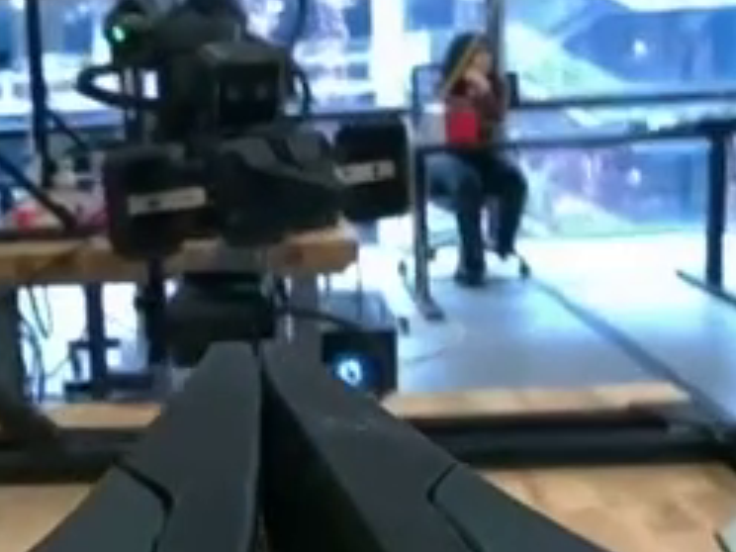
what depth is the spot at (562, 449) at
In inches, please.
The spot at (562, 449) sits about 30.4 inches away.
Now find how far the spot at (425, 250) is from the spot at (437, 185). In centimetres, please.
36.8 centimetres
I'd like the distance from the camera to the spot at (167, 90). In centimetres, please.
About 57.4 centimetres from the camera.
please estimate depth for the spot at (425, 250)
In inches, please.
Approximately 163.1 inches.
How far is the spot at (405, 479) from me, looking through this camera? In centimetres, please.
Around 7.5 centimetres.
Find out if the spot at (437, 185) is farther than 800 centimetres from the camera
no
